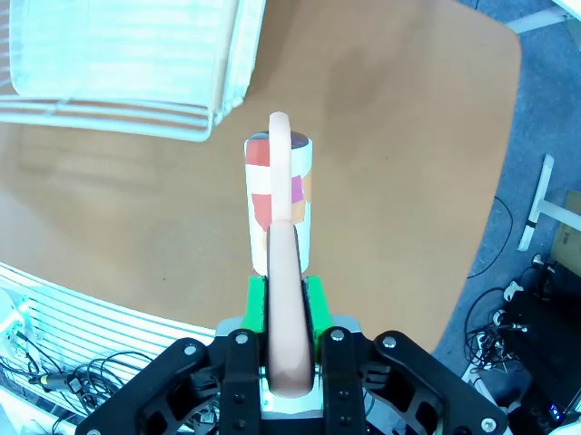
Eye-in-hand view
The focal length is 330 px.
### Which is at less depth: the basket at pixel (118, 53) or the lint roller at pixel (279, 198)?
lint roller

### What depth would a depth sensor at the camera report for the table at pixel (391, 137) (centimeters)? Leave out the unit.
42.5

### Work out how far point (130, 230) is from the camera's viewpoint. Report lengths in centimeters. Leave out the unit.
46.7

### What depth would a depth sensor at the camera report for point (103, 35) (centimeters)? Leave out the unit.
38.6

